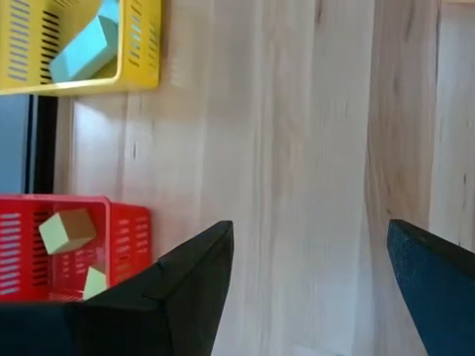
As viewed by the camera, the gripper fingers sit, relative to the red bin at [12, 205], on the right.
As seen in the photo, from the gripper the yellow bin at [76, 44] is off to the left.
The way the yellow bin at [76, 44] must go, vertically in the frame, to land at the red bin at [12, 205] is down.
